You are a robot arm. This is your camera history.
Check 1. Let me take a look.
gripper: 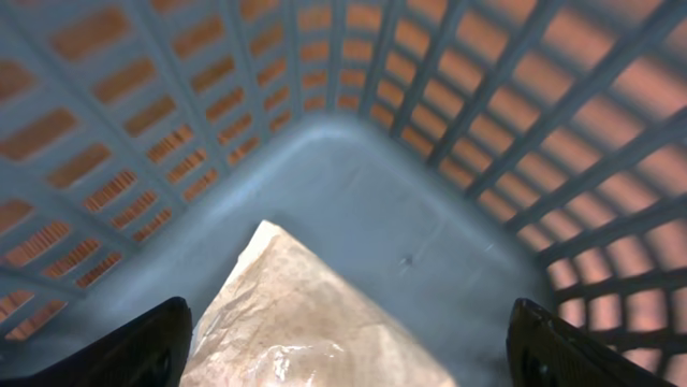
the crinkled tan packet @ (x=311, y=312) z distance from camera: 0.217 metres
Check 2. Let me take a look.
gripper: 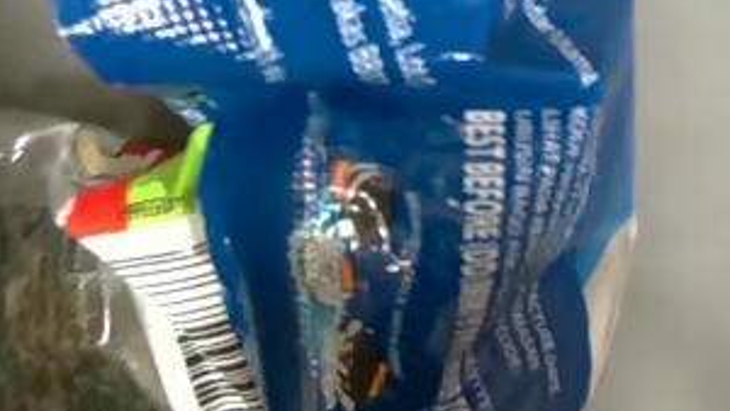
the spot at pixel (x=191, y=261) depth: 0.099 metres
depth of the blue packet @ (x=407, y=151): 0.066 metres
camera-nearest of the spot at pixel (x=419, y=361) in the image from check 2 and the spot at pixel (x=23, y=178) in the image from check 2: the spot at pixel (x=419, y=361) in the image from check 2
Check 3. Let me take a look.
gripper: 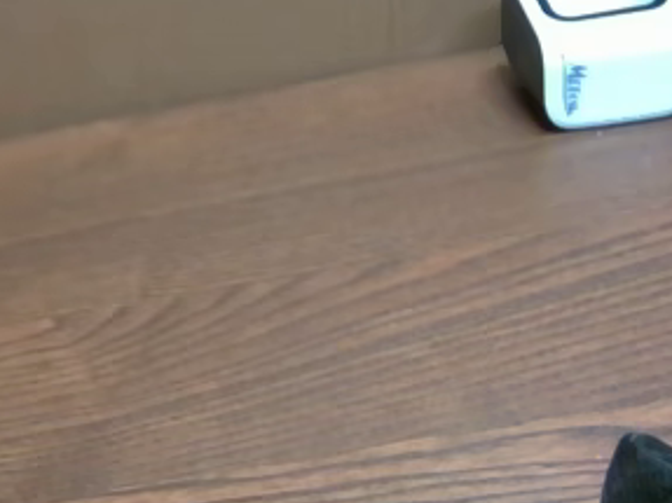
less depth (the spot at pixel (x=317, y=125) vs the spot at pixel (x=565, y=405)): the spot at pixel (x=565, y=405)
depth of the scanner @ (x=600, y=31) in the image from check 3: 0.480 metres
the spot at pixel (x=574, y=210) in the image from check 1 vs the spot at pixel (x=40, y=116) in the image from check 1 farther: the spot at pixel (x=574, y=210) in the image from check 1
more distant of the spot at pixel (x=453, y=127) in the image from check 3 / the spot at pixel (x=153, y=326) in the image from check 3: the spot at pixel (x=453, y=127) in the image from check 3
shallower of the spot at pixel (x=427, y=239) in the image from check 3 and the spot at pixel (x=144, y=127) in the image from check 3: the spot at pixel (x=427, y=239) in the image from check 3
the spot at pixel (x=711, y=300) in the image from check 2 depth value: 0.113 metres
